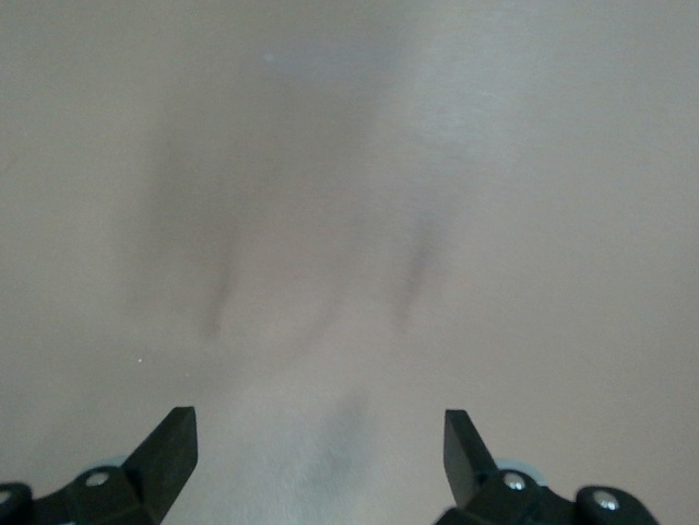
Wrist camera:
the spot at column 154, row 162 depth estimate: 20.4 cm
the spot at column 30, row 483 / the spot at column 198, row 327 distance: 10.8 cm
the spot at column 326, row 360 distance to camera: 21.5 cm
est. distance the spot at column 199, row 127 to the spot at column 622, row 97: 22.4 cm
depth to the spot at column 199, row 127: 20.6 cm
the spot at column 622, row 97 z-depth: 22.8 cm
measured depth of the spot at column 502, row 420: 22.6 cm
